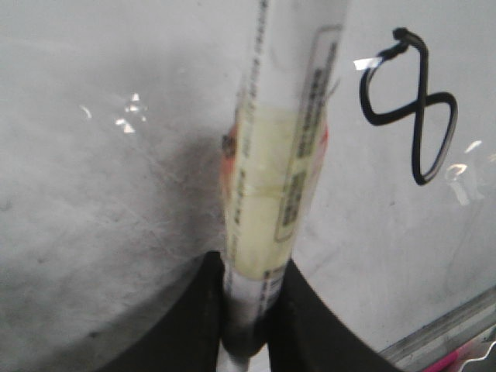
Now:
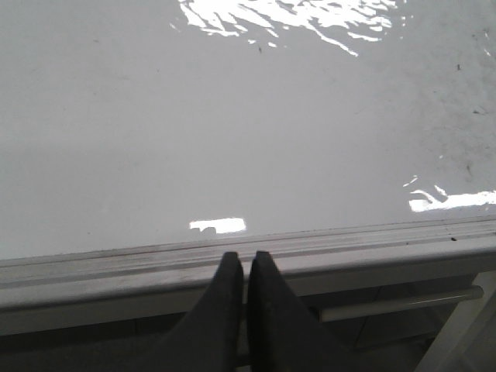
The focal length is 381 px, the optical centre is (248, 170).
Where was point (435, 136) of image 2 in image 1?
out of view
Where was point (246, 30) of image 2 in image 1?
out of view
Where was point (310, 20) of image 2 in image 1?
out of view
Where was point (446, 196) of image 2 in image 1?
out of view
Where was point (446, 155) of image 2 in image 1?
out of view
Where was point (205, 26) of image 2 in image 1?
out of view
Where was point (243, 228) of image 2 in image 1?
out of view
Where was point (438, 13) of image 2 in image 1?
out of view
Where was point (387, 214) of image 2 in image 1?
out of view
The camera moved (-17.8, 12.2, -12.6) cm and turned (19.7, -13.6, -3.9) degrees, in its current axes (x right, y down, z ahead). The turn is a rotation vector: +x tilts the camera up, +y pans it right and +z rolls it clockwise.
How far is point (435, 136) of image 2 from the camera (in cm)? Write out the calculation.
In image 1: out of view, so can't triangulate
Estimated depth ≈ 21.2 cm
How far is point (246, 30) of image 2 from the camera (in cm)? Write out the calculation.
In image 1: out of view, so can't triangulate
Estimated depth ≈ 19.2 cm
